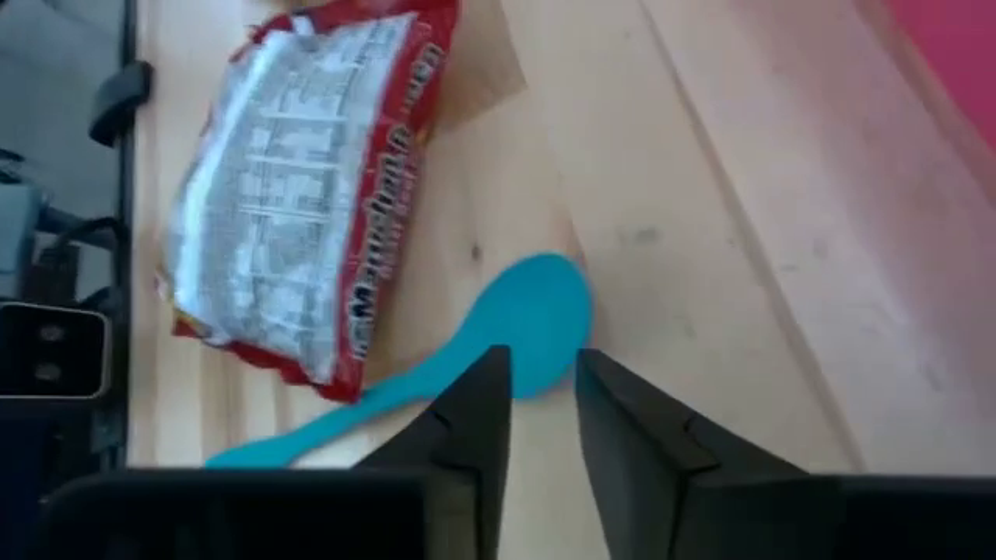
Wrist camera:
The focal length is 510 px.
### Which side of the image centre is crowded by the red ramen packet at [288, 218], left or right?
left

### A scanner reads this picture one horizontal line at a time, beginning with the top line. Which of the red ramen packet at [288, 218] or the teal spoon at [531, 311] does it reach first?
the red ramen packet

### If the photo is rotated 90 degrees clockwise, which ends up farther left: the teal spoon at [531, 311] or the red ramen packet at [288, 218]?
the teal spoon

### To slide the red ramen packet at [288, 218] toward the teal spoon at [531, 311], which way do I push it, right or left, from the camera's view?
right

